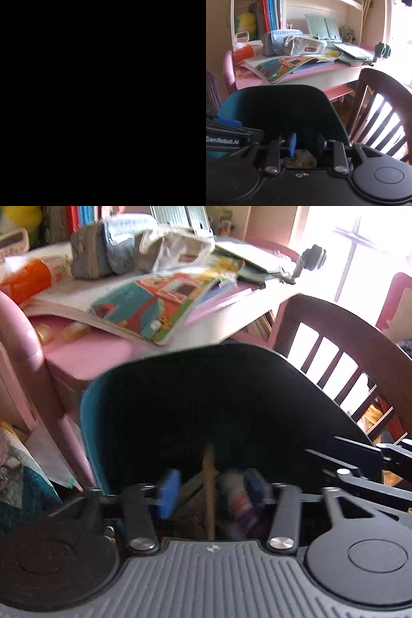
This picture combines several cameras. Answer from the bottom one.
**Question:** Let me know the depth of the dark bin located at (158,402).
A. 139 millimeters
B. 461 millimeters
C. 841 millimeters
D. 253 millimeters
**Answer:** D. 253 millimeters

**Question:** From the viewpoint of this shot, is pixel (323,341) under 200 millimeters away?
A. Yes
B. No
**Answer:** B. No

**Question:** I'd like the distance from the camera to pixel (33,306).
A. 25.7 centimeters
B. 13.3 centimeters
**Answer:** A. 25.7 centimeters

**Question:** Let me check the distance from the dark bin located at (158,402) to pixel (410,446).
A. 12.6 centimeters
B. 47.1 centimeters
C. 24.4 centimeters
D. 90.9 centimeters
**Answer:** C. 24.4 centimeters

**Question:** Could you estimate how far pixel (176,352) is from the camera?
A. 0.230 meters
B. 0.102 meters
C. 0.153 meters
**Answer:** A. 0.230 meters

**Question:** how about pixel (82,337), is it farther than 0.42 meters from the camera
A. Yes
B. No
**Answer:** B. No

